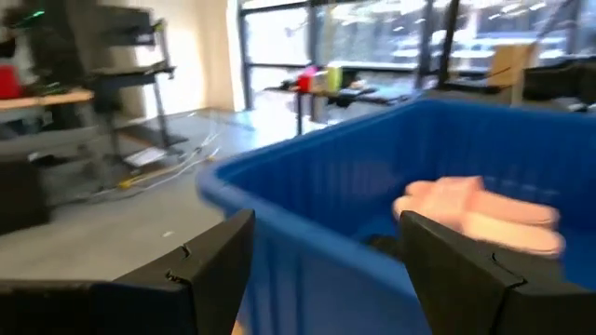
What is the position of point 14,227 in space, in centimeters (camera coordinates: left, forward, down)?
(201.3, 209.5, 40.0)

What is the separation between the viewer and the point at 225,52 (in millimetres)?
5434

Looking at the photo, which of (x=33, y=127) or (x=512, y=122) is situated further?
(x=33, y=127)

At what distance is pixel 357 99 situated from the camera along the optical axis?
2442 mm

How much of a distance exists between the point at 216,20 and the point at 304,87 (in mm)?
3396

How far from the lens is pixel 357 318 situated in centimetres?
18.9

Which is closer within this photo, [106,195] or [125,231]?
[125,231]

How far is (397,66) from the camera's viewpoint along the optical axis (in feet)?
13.157

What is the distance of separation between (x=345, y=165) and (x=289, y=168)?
0.396 ft

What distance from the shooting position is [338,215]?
1.541ft

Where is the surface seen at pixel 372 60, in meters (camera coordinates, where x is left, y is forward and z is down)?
(-1.009, 4.202, -1.549)

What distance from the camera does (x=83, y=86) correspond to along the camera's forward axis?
2671 mm

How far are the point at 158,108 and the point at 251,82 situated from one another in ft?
8.478

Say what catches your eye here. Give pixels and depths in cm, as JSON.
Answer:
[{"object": "pink slide", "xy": [484, 216], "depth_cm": 52.0}]

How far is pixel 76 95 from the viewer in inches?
93.98

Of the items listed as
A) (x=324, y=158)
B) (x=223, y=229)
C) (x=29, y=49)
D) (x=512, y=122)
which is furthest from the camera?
(x=29, y=49)

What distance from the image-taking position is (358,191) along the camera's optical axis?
49.9 cm

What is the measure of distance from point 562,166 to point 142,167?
3.269 m
